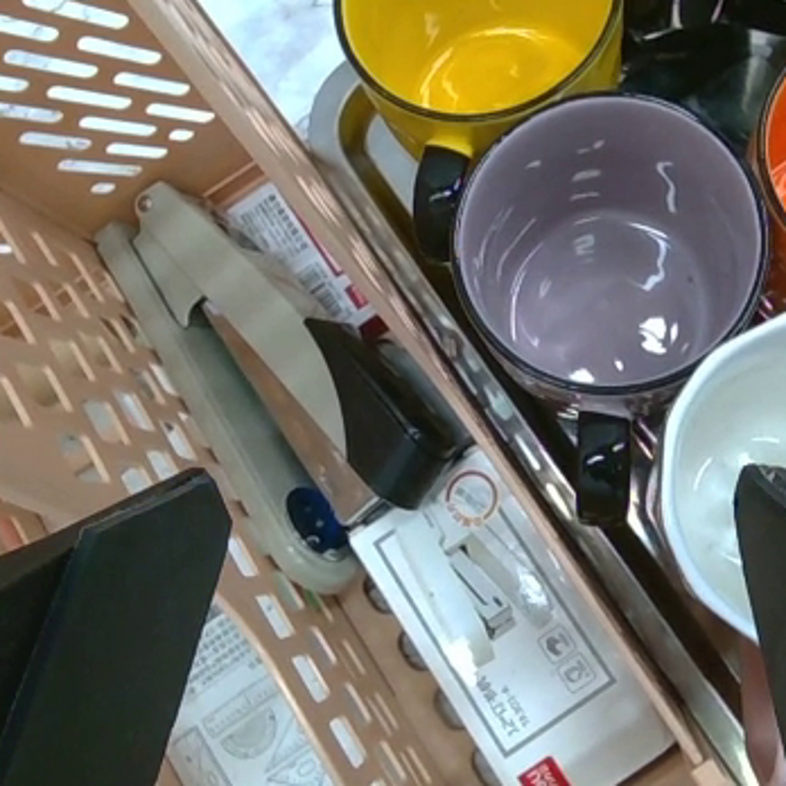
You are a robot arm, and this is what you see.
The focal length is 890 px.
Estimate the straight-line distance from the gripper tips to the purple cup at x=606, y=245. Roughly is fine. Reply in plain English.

About 19cm from the purple cup at x=606, y=245.

